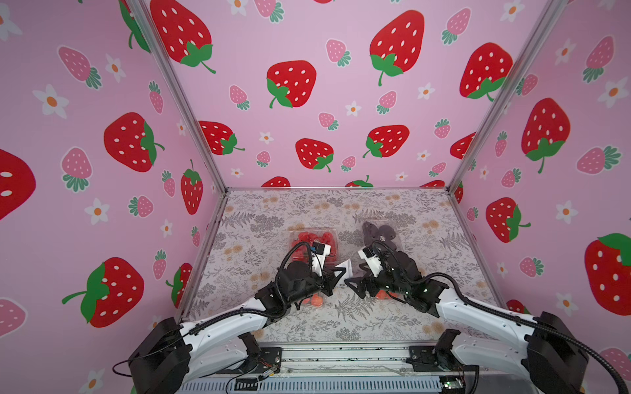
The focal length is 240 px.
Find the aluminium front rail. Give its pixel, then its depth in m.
(308, 367), 0.746 m
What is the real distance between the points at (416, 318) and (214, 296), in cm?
73.5
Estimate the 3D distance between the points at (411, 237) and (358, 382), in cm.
59.5
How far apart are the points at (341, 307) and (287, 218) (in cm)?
47.2
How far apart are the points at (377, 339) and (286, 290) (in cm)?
41.2
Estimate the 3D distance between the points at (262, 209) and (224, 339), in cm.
72.4
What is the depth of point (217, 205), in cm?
123.4
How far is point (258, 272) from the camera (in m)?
0.951
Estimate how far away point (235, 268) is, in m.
0.959
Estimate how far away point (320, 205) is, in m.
1.174
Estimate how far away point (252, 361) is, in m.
0.651
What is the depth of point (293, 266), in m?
0.609
